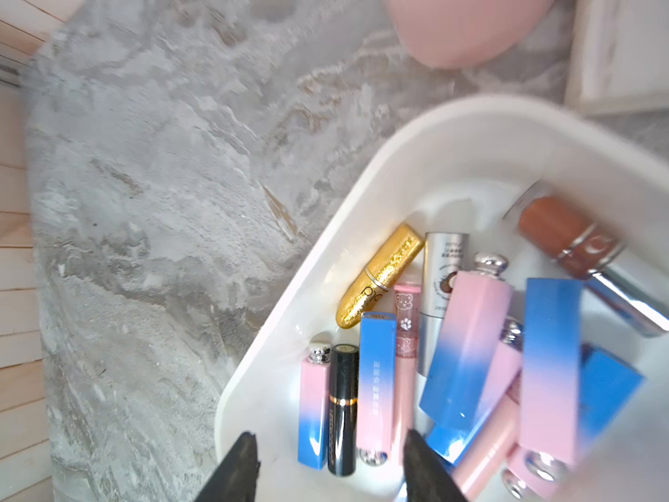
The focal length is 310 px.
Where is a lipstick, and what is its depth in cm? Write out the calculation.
Position in the image: (403, 245)
Edges: (339, 326), (414, 231)
Size in pixels = sqrt((414 - 339)^2 + (326 - 231)^2) = 121 px
Actual size ≈ 7.4 cm
Distance from the camera = focal length * actual size / size in pixels = 310 * 7.4 / 121 = 19.0 cm
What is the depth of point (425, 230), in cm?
18.8
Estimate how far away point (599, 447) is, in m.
0.15
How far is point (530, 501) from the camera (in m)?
0.17
